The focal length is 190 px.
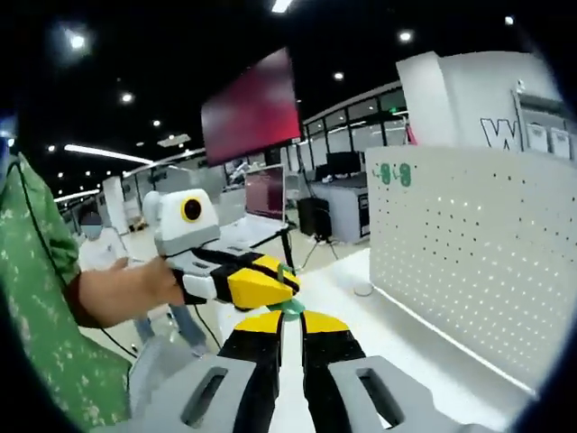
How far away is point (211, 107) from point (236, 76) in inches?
9.26

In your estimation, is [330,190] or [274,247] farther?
[274,247]

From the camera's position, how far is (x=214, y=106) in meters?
0.731

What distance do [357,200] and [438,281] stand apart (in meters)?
1.935

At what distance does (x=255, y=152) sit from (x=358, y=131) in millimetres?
4078

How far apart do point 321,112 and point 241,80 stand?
192.05 inches

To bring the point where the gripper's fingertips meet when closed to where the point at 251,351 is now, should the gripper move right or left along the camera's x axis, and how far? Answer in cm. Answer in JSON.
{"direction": "left", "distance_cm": 2.7}

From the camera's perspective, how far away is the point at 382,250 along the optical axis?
422 millimetres

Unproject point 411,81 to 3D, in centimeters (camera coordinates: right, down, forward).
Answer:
(162.1, -191.6, 164.5)

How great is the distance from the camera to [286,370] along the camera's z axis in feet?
0.958

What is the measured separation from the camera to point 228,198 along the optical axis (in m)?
3.961

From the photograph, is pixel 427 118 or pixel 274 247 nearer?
pixel 427 118

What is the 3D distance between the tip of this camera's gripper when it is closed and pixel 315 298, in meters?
0.403

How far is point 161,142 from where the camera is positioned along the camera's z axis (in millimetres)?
4144

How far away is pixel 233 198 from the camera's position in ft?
13.073

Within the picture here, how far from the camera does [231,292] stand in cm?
13.5

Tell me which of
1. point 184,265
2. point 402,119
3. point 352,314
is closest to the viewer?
point 184,265

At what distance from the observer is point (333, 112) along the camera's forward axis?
435.8 centimetres

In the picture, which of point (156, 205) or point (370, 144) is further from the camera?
point (370, 144)

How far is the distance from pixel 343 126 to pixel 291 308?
498.9 cm

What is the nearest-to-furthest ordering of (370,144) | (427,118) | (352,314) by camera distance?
(352,314), (427,118), (370,144)

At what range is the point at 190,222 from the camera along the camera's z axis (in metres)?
0.183

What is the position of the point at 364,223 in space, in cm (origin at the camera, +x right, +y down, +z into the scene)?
(90.2, 0.1, 224.2)

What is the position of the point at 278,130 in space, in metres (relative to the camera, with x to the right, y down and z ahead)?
(-0.044, -0.300, 0.564)

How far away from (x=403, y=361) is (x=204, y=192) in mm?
436

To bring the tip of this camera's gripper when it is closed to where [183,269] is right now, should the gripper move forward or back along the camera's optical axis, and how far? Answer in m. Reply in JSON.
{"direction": "forward", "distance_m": 0.024}

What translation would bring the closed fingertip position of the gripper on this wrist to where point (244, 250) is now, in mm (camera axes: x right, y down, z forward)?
(-59, -28, 60)
